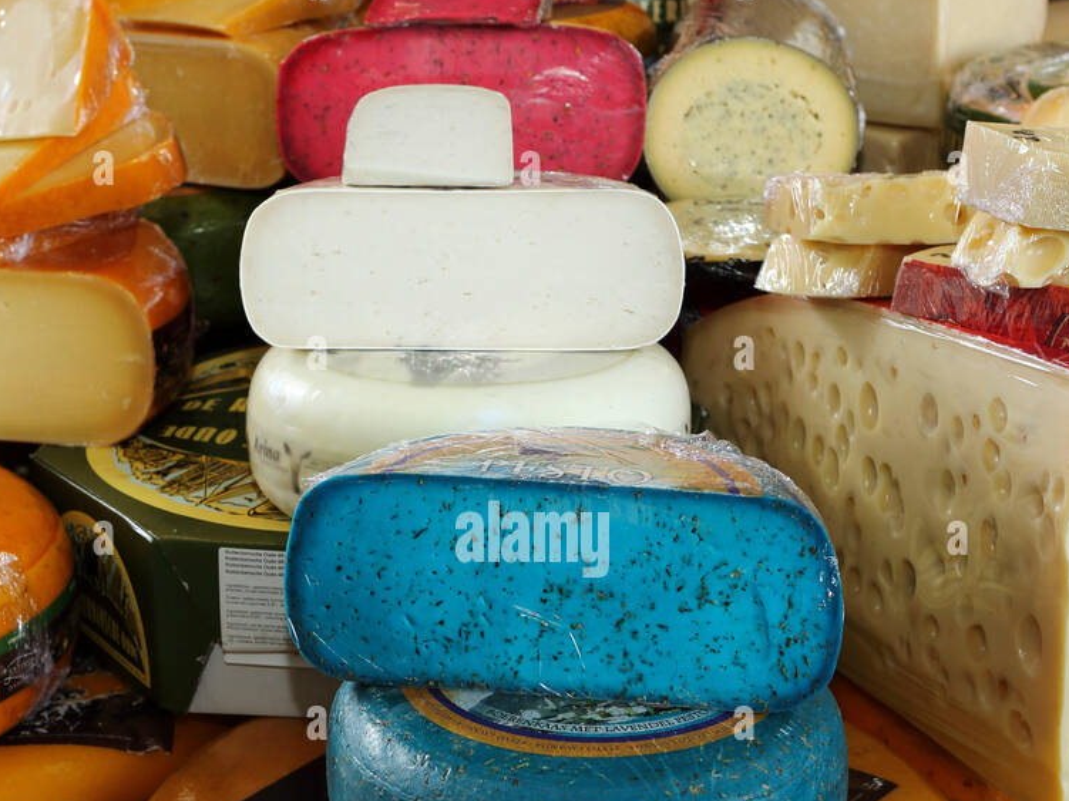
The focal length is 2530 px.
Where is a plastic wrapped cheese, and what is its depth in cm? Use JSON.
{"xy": [752, 96], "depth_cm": 158.3}
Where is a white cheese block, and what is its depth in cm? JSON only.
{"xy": [1068, 531], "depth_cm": 120.1}
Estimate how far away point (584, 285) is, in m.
1.359
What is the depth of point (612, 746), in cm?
115.4
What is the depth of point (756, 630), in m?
1.165
